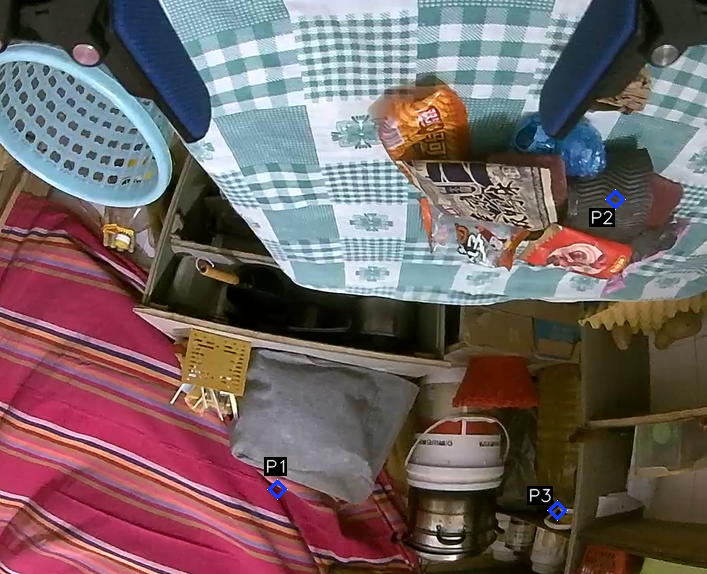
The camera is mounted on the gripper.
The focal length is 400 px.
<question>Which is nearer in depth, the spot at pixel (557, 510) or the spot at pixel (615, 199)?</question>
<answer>spot at pixel (615, 199)</answer>
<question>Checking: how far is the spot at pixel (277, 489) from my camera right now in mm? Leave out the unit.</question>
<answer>1160</answer>
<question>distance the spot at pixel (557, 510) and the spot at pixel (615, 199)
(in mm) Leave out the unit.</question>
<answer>1093</answer>
